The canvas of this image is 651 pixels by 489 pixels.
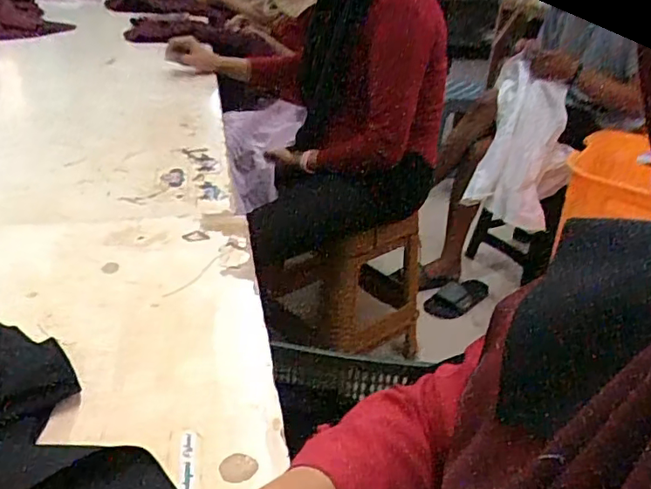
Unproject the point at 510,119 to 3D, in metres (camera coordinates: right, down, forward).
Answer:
(0.498, -0.338, 1.524)

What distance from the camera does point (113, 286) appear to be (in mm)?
579

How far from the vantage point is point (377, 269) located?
5.310ft

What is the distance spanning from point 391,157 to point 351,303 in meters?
0.45

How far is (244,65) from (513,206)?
0.84m

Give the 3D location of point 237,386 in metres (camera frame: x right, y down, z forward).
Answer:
(-0.073, 0.117, 0.467)

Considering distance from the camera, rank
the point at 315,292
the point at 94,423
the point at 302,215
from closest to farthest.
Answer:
the point at 94,423 < the point at 302,215 < the point at 315,292

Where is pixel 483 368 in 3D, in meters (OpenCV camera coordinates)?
(0.085, 0.067, 0.306)

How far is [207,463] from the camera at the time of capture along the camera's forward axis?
0.40m

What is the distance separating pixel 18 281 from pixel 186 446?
290 millimetres

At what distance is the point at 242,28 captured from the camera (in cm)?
170.4

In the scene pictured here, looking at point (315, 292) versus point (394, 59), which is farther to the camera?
point (315, 292)

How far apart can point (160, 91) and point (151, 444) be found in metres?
1.02

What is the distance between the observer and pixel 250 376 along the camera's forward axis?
0.48 metres

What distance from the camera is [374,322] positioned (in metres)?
1.53

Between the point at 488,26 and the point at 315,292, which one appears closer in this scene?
the point at 315,292

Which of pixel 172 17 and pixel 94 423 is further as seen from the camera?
pixel 172 17

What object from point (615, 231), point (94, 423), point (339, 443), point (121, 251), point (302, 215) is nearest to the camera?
point (615, 231)

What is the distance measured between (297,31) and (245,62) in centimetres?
26.4

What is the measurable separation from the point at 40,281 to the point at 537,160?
136.1cm

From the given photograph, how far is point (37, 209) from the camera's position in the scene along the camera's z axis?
712 mm

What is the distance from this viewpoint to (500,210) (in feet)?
5.32

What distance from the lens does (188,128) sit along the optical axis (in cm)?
101.8
